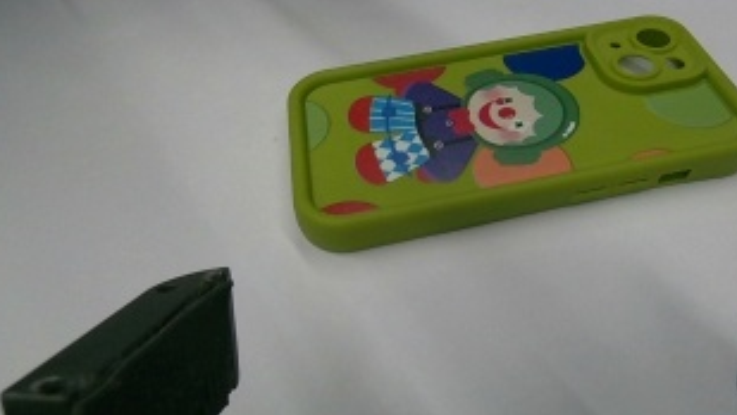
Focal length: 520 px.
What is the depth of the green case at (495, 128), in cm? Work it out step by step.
Actual size ≈ 14.9 cm
Edge pixels: (292, 169), (729, 82)
Size in the image = √((729 - 292)² + (169 - 82)²) = 446 px
Depth = focal length · actual size / size in the image = 520 · 14.9 / 446 = 17.4 cm
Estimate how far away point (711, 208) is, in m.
0.161
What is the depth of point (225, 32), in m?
0.234
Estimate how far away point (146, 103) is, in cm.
20.8
